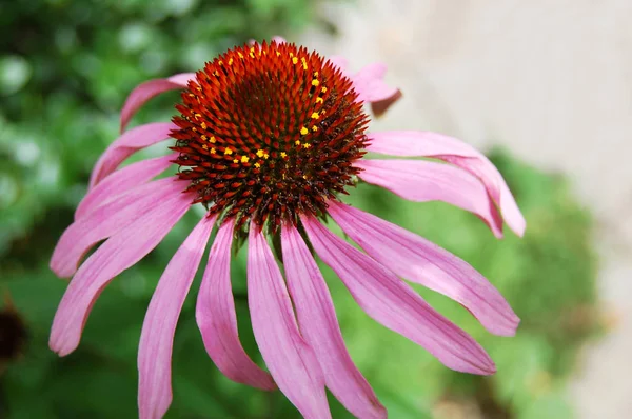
What's the distance to the drooping petal at column 396, row 302 from the camera position? Give it in mm. Answer: 152mm
Give me the range from the camera to pixel column 387, row 154. Give it in mm. Answer: 177mm
For the log: distance between the drooping petal at column 396, row 302 and the flower disc floret at column 269, row 133? Give it in mm. Answer: 41mm
What depth does the camera see the flower disc floret at column 269, row 133 at? Give it in mm. Answer: 171mm
In this picture, how far from the camera is pixel column 250, row 219? Give it in mm. Answer: 167mm
Say which is more distant from the camera: pixel column 372, row 300 or pixel column 284, row 63. Answer: pixel column 284, row 63
